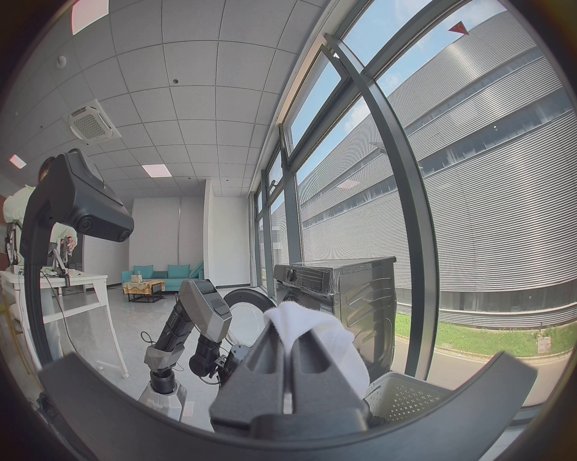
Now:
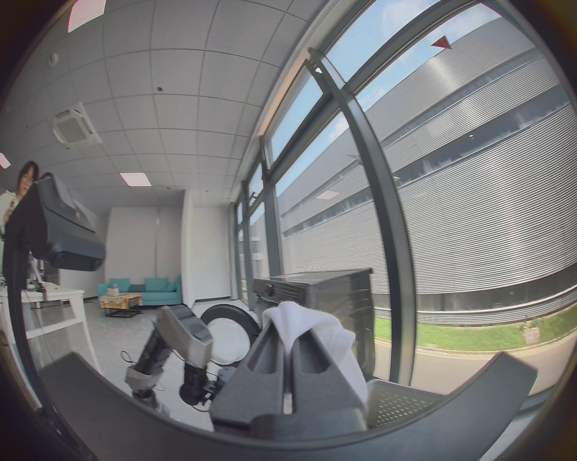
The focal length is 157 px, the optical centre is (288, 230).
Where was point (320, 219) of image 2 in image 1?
[340, 209]
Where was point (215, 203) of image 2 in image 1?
[236, 192]
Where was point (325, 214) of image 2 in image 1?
[345, 204]
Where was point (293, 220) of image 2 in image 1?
[313, 210]
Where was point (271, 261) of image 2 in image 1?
[291, 250]
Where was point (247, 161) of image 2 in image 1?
[267, 149]
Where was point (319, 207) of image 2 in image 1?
[340, 196]
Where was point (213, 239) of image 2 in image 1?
[234, 227]
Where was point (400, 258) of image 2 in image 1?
[422, 250]
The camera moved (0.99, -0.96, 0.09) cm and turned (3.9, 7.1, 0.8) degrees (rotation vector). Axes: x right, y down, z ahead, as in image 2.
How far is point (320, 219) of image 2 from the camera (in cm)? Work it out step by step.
In image 1: (340, 209)
Lens distortion: small
With the camera's turn undone = (340, 209) rotated by (-3.9, -7.1, -0.8) degrees = (319, 220)
Disparity in x = 319 - 320 = -1 px, too small to triangulate
Estimated depth: about 126.8 cm
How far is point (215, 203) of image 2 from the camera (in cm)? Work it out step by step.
In image 1: (236, 192)
Lens distortion: small
With the camera's turn undone = (236, 192) rotated by (-3.9, -7.1, -0.8) degrees = (214, 202)
Disparity in x = 214 - 215 = -1 px, too small to triangulate
Estimated depth: about 495.9 cm
